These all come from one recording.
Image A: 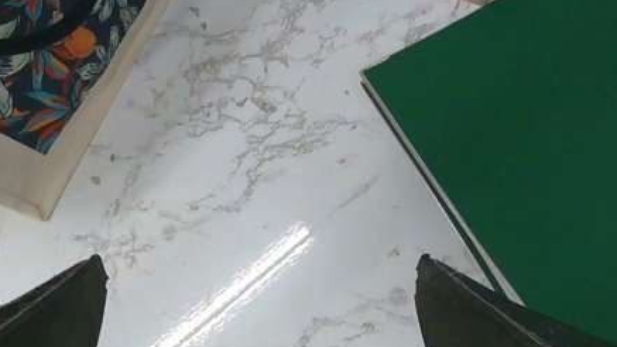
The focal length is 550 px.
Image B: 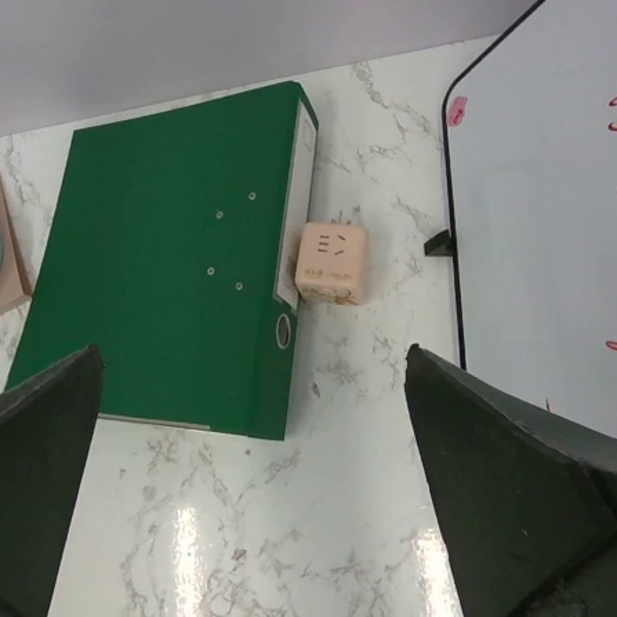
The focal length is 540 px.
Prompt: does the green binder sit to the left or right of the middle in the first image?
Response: right

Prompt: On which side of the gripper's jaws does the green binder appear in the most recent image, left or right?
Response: left

